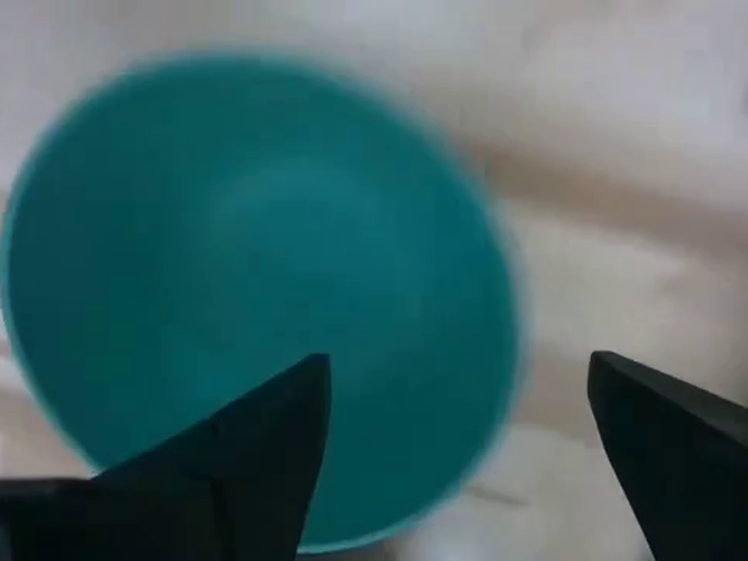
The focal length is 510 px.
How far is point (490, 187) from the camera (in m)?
0.193
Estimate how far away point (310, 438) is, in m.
0.091
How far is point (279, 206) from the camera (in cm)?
19.8
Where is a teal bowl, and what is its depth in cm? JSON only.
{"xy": [248, 225], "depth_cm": 20.1}
